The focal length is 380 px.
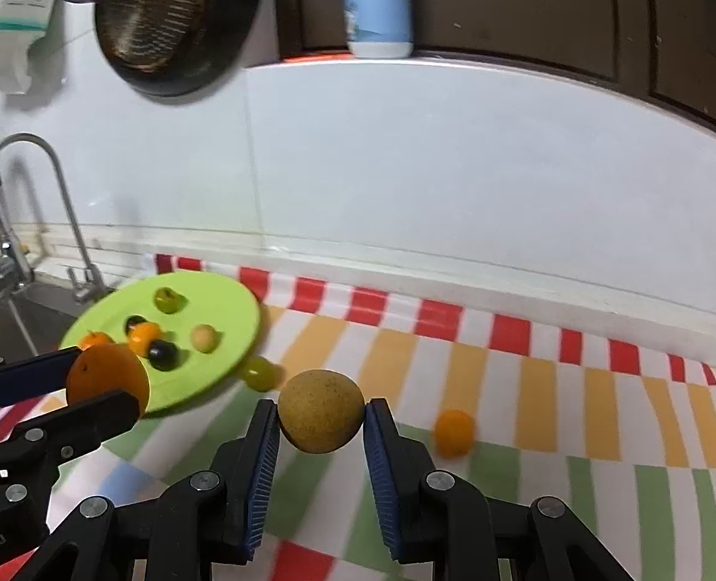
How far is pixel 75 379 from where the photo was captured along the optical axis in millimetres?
126

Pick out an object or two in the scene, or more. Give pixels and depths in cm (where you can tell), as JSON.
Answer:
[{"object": "cloth", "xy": [530, 408], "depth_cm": 28.4}, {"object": "small tangerine", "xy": [94, 339]}, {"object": "green plate", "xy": [230, 310], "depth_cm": 37.2}]

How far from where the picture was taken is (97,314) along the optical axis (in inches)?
14.09

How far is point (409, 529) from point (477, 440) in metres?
0.221

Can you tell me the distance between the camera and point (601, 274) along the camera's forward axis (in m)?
0.327

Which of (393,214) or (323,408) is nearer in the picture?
(323,408)

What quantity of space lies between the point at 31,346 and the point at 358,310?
0.440m

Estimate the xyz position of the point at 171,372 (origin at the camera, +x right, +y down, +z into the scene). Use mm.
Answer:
(-168, 74, 306)

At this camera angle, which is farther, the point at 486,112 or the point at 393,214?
the point at 393,214

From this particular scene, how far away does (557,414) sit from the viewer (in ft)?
0.905

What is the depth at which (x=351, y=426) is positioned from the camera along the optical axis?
0.358ft

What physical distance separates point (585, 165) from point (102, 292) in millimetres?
572

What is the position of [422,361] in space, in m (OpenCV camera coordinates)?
(0.059, 0.064, 0.333)

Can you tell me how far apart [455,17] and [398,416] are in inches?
14.91

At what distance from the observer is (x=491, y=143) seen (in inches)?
11.77

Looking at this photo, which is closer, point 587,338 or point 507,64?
point 507,64

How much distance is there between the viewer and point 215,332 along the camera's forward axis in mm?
331

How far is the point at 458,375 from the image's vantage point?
318 millimetres
